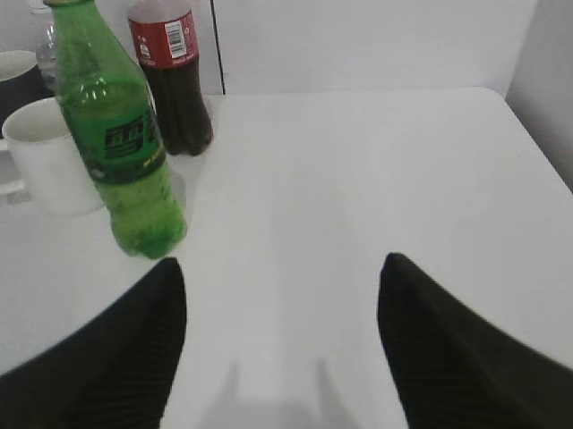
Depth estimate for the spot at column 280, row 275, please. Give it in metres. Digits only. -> 0.37
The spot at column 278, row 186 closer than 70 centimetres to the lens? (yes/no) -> Yes.
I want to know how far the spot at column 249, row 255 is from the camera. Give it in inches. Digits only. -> 15
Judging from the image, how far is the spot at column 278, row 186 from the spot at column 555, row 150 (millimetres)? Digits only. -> 331
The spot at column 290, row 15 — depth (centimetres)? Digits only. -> 54
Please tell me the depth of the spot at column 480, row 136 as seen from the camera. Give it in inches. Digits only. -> 20
